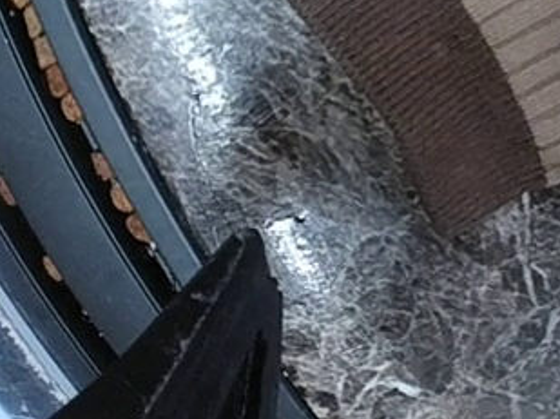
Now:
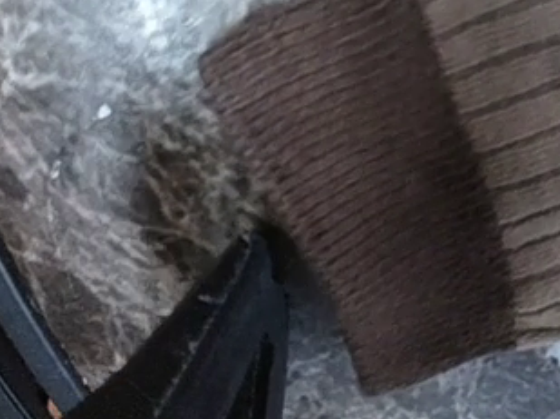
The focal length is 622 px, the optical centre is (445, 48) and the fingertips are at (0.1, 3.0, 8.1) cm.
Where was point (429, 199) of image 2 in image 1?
[451, 60]
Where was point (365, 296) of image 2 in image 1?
[420, 132]
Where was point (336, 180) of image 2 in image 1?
[387, 54]
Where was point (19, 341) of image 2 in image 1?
[169, 262]
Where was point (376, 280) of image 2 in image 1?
[425, 120]
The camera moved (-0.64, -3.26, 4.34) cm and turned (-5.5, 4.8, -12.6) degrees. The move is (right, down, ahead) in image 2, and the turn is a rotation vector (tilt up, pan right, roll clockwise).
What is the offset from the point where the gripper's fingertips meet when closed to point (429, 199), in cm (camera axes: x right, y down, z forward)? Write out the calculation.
In image 1: (451, 60)
Lens distortion: small
Without the rotation = (451, 60) rotated by (5.5, -4.8, 12.6) degrees = (403, -4)
Disparity in y = -4 − 199 = -203 px
Pixels from centre = -4 − 48 = -52 px
Depth = (focal length × move down − pixels from centre × move ahead) ÷ disparity = (622 × (-3.26) − (-52) × 4.34) ÷ (-203) = (-2027.72 − (-225.68)) ÷ (-203) = -1802.04 ÷ (-203) = 8.9 cm
Right of the camera = (x − centre x) × depth ÷ focal length = (429 − 445) × 8.9 ÷ 622 = -0.2 cm
Down from the camera = (y − centre y) × depth ÷ focal length = (199 − 48) × 8.9 ÷ 622 = 2.2 cm
From the fingertips = (right, down, depth) − fingertips = (-0.2, 2.2, 8.9) − (0.1, 3.0, 8.1) = (-0.3, -0.8, 0.8) cm
Between the fingers? maybe
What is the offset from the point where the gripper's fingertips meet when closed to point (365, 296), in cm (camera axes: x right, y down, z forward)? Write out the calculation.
In image 1: (420, 132)
Lens distortion: large, but it mostly cancels out here
Without the rotation = (420, 132) rotated by (5.5, -4.8, 12.6) degrees = (357, 59)
Disparity in y = 59 − 296 = -237 px
Pixels from centre = 59 − 48 = 11 px
Depth = (focal length × move down − pixels from centre × move ahead) ÷ disparity = (622 × (-3.26) − 11 × 4.34) ÷ (-237) = (-2027.72 − 47.74) ÷ (-237) = -2075.46 ÷ (-237) = 8.8 cm
Right of the camera ≈ -1.2 cm
Down from the camera ≈ 3.7 cm
From the fingertips = (right, down, depth) − fingertips = (-1.2, 3.7, 8.8) − (0.1, 3.0, 8.1) = (-1.3, 0.7, 0.7) cm
Between the fingers? yes
